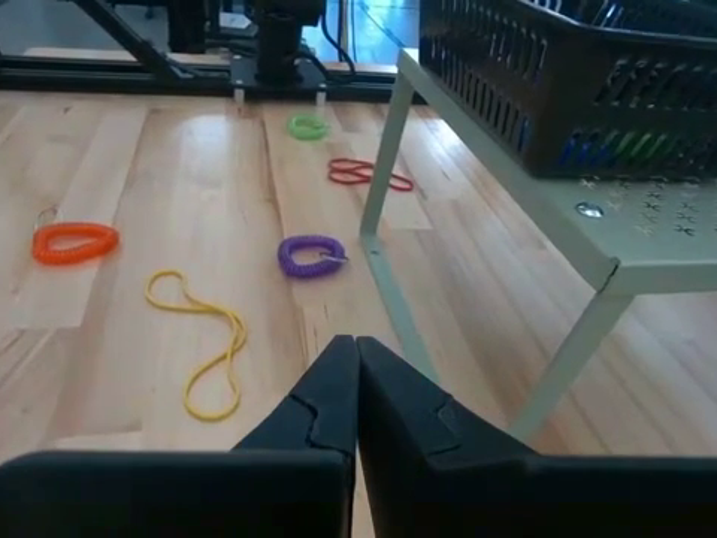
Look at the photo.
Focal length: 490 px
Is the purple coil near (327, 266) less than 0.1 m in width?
yes
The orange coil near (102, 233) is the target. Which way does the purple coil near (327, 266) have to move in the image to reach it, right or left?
left
